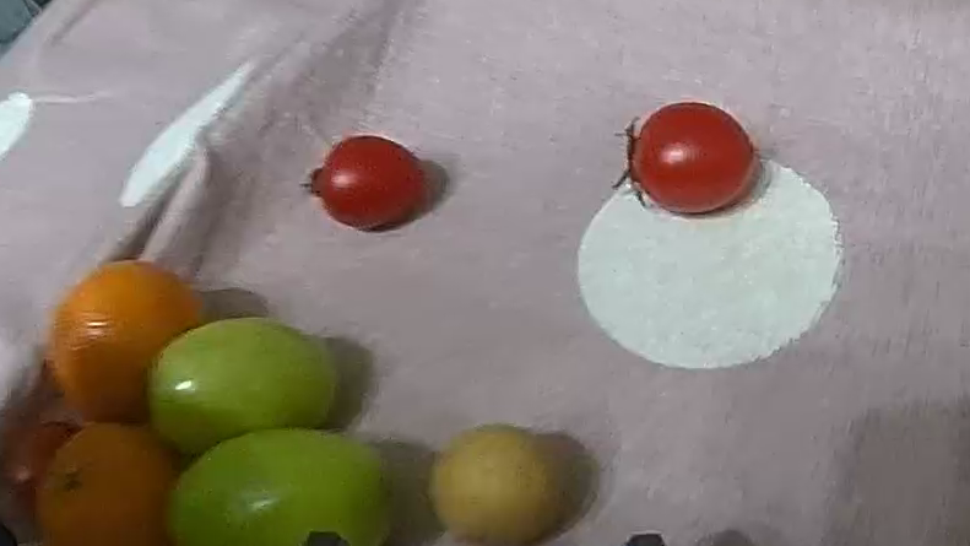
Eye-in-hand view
Edge to edge, the yellowish fruit spans 1 inch.
From the lens, the yellowish fruit is about 6 inches away.
